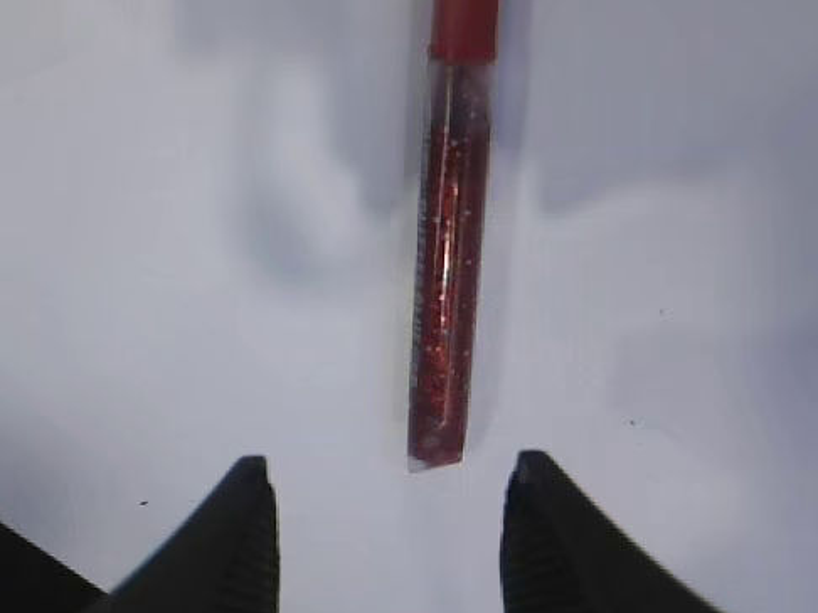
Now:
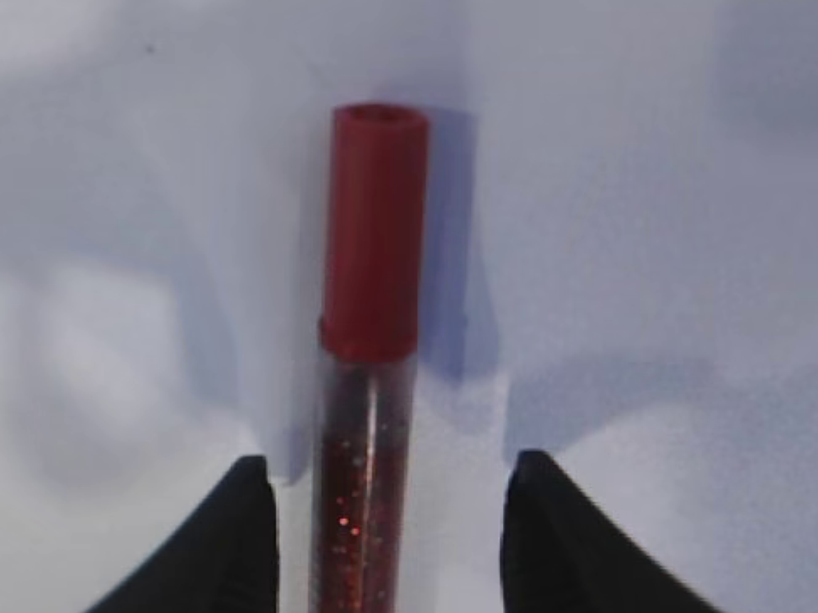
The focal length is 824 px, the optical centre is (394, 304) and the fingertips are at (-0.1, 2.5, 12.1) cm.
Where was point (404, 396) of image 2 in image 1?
[487, 98]
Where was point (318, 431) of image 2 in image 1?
[426, 126]
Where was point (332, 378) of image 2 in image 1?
[438, 78]
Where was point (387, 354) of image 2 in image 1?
[477, 56]
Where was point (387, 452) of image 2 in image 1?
[475, 140]
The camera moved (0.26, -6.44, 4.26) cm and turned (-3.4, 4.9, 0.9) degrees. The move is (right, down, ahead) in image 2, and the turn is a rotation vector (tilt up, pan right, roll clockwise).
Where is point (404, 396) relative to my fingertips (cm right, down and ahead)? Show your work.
Match in image 1: (487, 98)
Lens distortion: small
With the camera's turn undone = (487, 98) rotated by (3.4, -4.9, -0.9) degrees = (413, 46)
Shift in y = 46 - 396 = -350 px
Pixels from centre = 46 - 304 = -258 px
Depth = (focal length * move down - pixels from centre * move ahead) / shift = (824 * (-6.44) - (-258) * 4.26) / (-350) = (-5306.56 - (-1099.08)) / (-350) = -4207.48 / (-350) = 12.0 cm
Right of the camera = (x - centre x) * depth / focal length = (404 - 394) * 12.0 / 824 = 0.1 cm
Down from the camera = (y - centre y) * depth / focal length = (396 - 304) * 12.0 / 824 = 1.3 cm
Offset = (right, down, depth) - fingertips = (0.1, 1.3, 12.0) - (-0.1, 2.5, 12.1) = (0.2, -1.2, -0.1) cm
Between the fingers? maybe
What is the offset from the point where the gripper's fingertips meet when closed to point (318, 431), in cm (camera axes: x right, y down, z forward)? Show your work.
Match in image 1: (426, 126)
Lens distortion: small
With the camera's turn undone = (426, 126) rotated by (3.4, -4.9, -0.9) degrees = (352, 74)
Shift in y = 74 - 431 = -357 px
Pixels from centre = 74 - 304 = -230 px
Depth = (focal length * move down - pixels from centre * move ahead) / shift = (824 * (-6.44) - (-230) * 4.26) / (-357) = (-5306.56 - (-979.8)) / (-357) = -4326.76 / (-357) = 12.1 cm
Right of the camera = (x - centre x) * depth / focal length = (318 - 394) * 12.1 / 824 = -1.1 cm
Down from the camera = (y - centre y) * depth / focal length = (431 - 304) * 12.1 / 824 = 1.9 cm
Offset = (right, down, depth) - fingertips = (-1.1, 1.9, 12.1) - (-0.1, 2.5, 12.1) = (-1.0, -0.6, 0.0) cm
Between the fingers? yes
